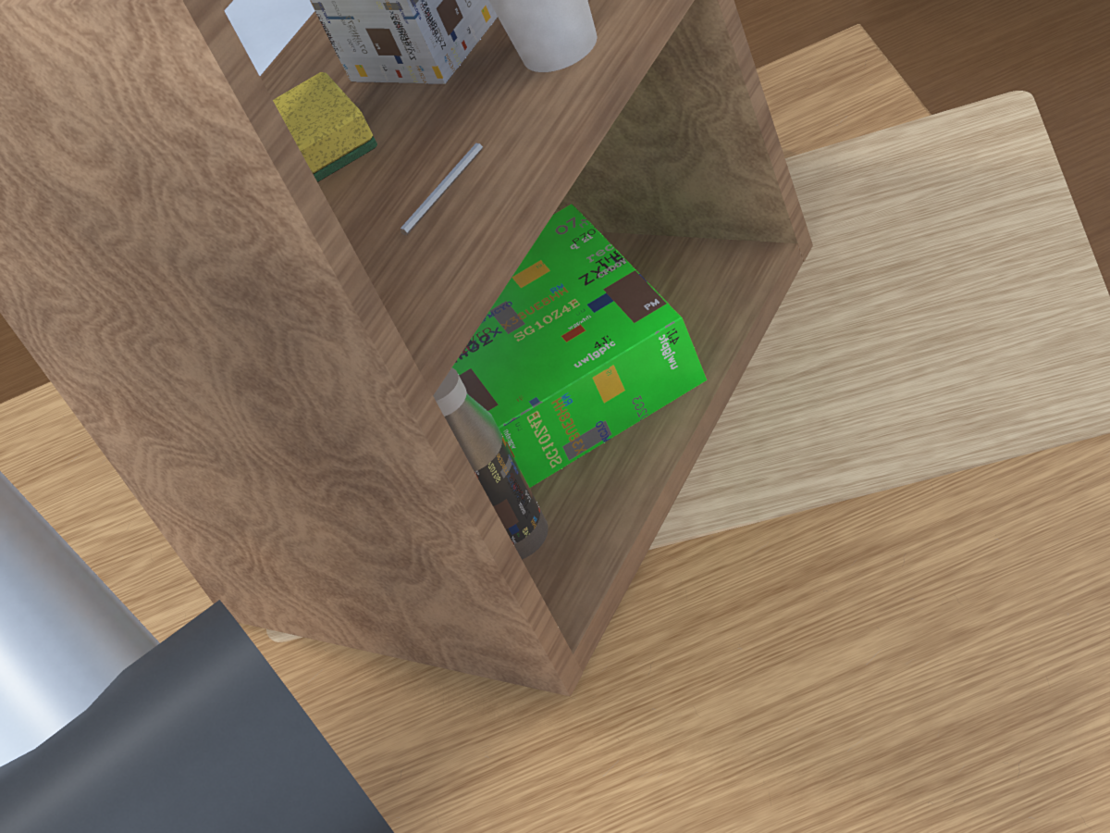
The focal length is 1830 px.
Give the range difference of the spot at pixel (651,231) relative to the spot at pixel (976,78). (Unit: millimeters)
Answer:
approximately -1302 mm
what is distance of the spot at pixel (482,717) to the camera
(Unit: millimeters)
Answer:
approximately 1088 mm
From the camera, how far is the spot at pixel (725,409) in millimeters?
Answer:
approximately 1200 mm
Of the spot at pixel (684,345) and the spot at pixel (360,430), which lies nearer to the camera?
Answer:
the spot at pixel (360,430)
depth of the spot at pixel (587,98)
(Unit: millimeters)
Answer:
approximately 1043 mm
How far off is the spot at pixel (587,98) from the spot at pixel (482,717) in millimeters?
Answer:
approximately 368 mm
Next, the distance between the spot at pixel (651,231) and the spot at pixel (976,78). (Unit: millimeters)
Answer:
approximately 1451 mm
